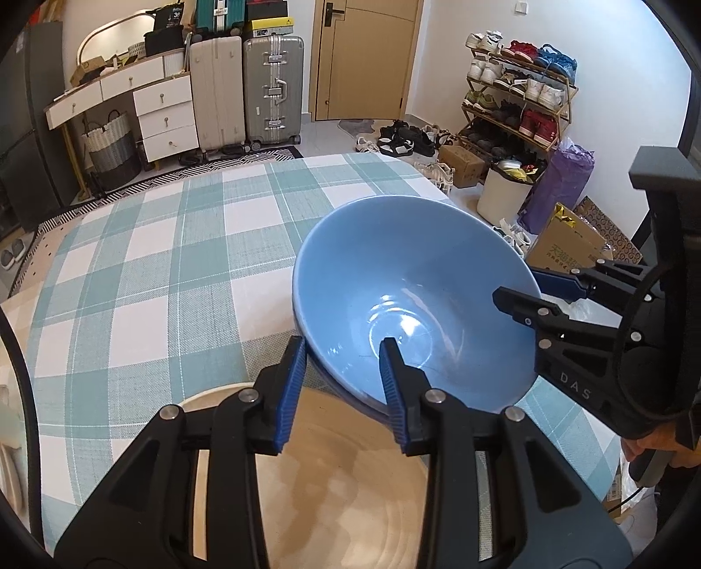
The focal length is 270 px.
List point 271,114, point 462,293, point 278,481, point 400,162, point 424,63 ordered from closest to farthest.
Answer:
point 278,481 < point 462,293 < point 400,162 < point 271,114 < point 424,63

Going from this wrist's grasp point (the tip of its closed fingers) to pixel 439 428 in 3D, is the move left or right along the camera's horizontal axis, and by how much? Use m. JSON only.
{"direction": "right", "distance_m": 0.029}

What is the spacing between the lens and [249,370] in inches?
9.93

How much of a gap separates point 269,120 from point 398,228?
1.924 meters

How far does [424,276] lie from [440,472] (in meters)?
0.217

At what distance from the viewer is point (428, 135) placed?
2087mm

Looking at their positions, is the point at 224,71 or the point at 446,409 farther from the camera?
the point at 224,71

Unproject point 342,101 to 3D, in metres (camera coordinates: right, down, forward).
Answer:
(-0.014, -1.790, 2.384)

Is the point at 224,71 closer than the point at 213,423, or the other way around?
the point at 213,423

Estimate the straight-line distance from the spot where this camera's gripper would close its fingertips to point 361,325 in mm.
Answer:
99

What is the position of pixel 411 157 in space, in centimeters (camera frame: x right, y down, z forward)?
(53.6, -92.3, 194.8)

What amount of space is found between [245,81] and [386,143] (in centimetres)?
117.3

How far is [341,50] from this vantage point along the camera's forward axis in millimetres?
1930

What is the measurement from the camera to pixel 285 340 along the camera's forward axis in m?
0.280

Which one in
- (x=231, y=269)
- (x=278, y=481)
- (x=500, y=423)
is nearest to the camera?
(x=500, y=423)

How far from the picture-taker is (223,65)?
1254 millimetres

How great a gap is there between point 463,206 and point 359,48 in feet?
6.366

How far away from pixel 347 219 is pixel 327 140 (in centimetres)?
214.8

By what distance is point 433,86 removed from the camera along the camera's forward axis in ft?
7.230

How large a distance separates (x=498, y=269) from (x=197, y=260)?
1.224 feet

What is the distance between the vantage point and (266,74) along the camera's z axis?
1.417 meters

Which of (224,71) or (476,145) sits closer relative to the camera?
(224,71)

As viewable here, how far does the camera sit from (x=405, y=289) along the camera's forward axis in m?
0.255

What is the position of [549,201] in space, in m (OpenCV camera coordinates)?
(1.295, -0.458, 1.284)

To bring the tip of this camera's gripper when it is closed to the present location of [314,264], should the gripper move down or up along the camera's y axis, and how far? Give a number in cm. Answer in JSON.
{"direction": "up", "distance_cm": 4.2}

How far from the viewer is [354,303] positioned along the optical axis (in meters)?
0.233

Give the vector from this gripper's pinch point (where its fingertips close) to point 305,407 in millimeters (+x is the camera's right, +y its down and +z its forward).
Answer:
(-31, 75, 70)
